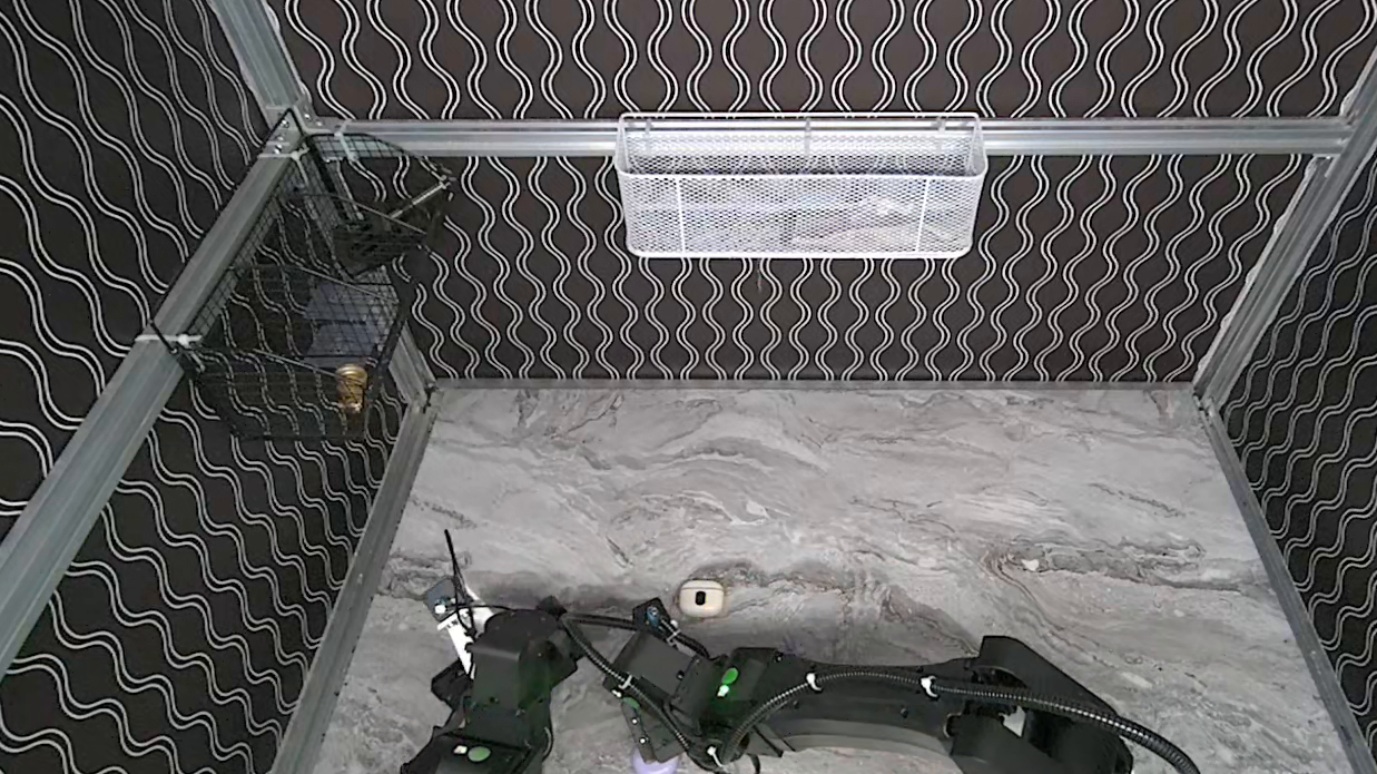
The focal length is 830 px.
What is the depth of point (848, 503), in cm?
109.6
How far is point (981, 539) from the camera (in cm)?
106.7
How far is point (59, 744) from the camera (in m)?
0.64
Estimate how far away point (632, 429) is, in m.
1.19
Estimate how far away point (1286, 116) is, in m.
0.95
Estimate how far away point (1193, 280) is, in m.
1.13
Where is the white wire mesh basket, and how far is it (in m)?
(868, 195), 0.967 m
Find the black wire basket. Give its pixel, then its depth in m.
(293, 311), 0.952 m
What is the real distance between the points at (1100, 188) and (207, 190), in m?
0.99
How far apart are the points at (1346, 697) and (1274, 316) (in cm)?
49.5
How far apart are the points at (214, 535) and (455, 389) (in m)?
0.48
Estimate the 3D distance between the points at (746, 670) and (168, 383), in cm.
55.2
